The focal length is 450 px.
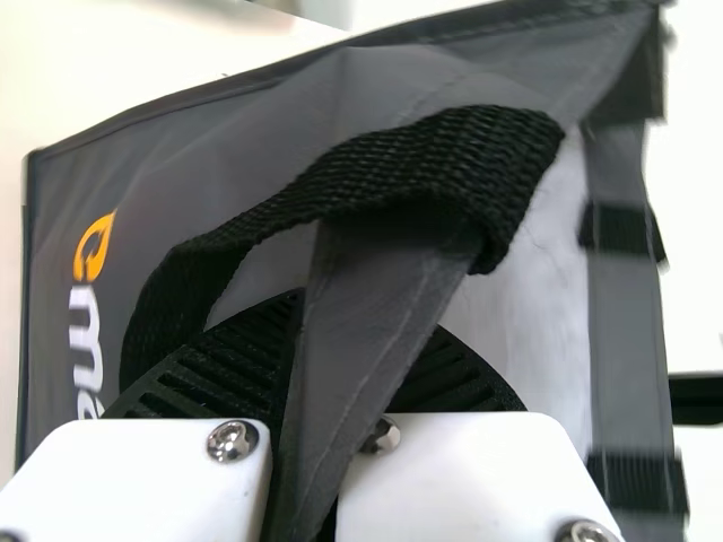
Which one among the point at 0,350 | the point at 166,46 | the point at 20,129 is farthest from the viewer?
the point at 166,46

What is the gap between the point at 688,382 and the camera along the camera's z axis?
353 mm

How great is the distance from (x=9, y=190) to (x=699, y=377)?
1.970ft

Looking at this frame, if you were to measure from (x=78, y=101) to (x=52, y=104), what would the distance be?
23 mm

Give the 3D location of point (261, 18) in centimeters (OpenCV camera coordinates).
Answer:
(-13.8, -34.4, 60.1)

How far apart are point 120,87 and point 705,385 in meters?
0.609

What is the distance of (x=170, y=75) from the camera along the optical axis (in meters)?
0.500

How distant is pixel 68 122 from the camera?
16.78 inches

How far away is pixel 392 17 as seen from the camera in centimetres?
65.5

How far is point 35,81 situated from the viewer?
421 millimetres

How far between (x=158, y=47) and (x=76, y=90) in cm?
11.1

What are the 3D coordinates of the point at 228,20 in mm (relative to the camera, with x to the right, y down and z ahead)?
(-172, -322, 568)

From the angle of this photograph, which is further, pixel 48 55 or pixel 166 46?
pixel 166 46

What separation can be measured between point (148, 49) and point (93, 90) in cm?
8.7

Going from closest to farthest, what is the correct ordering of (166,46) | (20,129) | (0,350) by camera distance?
(0,350), (20,129), (166,46)

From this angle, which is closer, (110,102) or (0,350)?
(0,350)

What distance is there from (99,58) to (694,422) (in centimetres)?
65.2

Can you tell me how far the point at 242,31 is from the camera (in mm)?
577

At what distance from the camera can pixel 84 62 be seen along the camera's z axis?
1.474ft

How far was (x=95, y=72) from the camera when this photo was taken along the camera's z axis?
45.3 cm

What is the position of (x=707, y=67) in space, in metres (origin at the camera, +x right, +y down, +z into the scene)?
(0.314, -0.184, 0.399)

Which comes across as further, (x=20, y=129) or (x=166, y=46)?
(x=166, y=46)

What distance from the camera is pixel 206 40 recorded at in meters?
0.540
